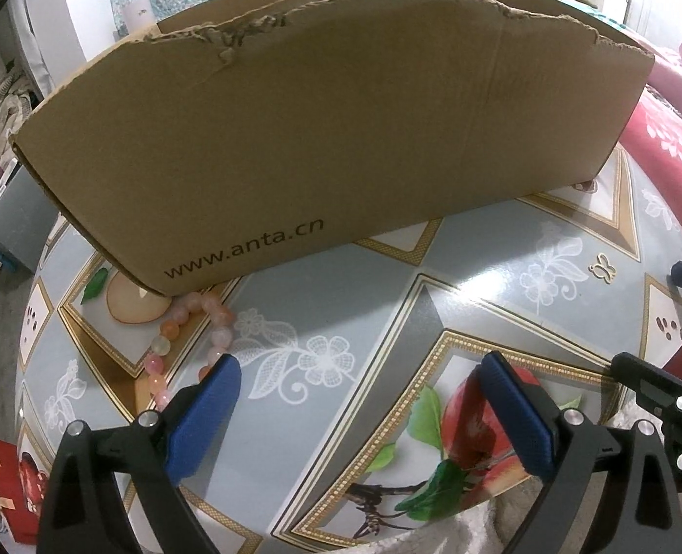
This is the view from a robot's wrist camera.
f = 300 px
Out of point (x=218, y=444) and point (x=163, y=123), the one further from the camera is point (x=218, y=444).
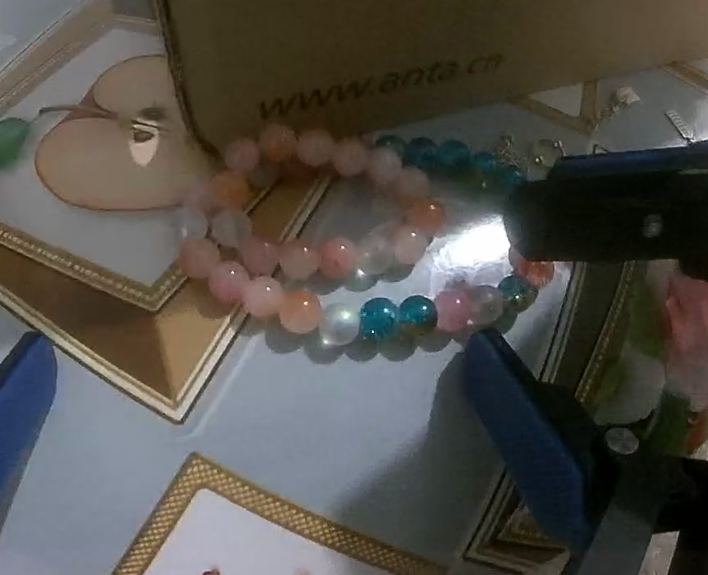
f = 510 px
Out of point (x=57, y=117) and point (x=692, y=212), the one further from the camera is point (x=57, y=117).
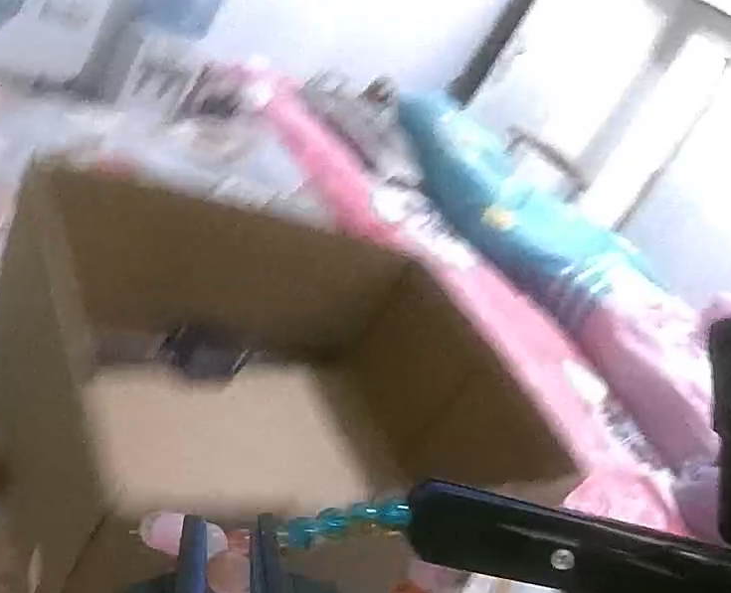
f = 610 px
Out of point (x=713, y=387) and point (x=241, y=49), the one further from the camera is point (x=241, y=49).
